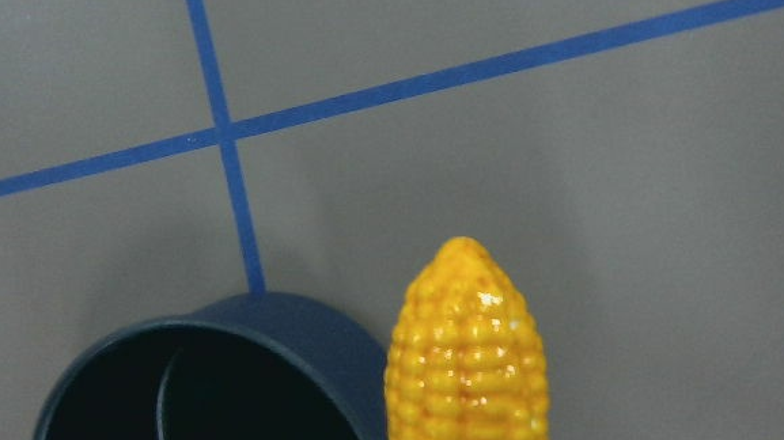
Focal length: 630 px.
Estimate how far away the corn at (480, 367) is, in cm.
15.2
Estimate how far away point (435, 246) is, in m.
0.33
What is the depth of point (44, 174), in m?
0.38
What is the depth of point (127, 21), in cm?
36.5
